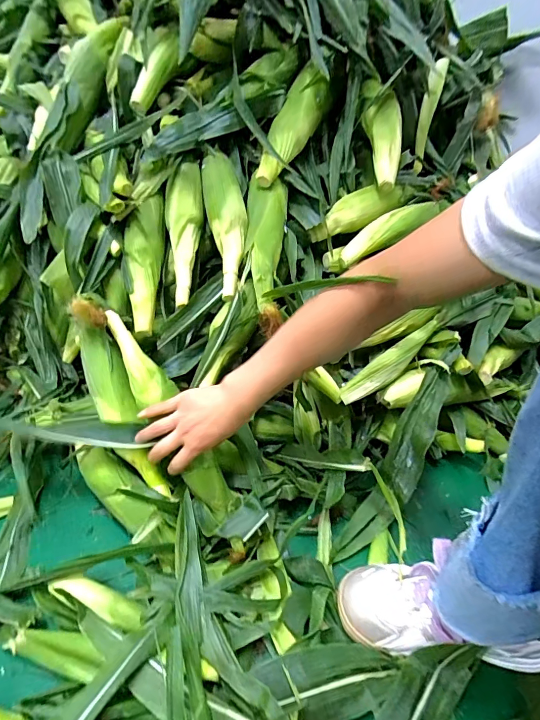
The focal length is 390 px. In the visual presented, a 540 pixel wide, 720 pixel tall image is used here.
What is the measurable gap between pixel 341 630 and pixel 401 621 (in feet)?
0.224

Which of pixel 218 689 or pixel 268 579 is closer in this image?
pixel 218 689

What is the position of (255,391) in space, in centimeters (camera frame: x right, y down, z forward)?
(-1.8, 3.8, 45.1)

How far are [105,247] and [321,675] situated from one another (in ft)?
1.964

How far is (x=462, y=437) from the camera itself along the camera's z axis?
64.4 centimetres

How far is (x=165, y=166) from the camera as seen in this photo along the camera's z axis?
597 millimetres

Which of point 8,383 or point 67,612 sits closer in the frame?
point 67,612

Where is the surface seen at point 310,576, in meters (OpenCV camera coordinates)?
(0.051, 0.277, 0.478)

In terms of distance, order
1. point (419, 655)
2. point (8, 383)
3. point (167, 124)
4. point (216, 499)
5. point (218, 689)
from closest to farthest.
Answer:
1. point (218, 689)
2. point (419, 655)
3. point (216, 499)
4. point (167, 124)
5. point (8, 383)

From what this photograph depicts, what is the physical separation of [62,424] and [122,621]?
0.291 meters

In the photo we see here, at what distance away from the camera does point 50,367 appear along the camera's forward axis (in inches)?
26.07

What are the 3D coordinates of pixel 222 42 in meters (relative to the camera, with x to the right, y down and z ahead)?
(-0.079, -0.508, 0.651)

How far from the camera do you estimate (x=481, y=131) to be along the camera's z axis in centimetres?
73.7

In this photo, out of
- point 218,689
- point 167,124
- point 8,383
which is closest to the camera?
point 218,689

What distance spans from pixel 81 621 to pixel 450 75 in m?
0.980

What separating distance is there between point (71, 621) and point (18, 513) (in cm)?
19.2

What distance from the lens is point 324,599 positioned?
0.428 m

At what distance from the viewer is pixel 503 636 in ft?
0.991

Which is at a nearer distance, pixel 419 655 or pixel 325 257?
pixel 419 655

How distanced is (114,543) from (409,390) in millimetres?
485

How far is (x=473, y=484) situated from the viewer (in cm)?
63.5

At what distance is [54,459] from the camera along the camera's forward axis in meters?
0.622

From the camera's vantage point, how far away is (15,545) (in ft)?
1.663
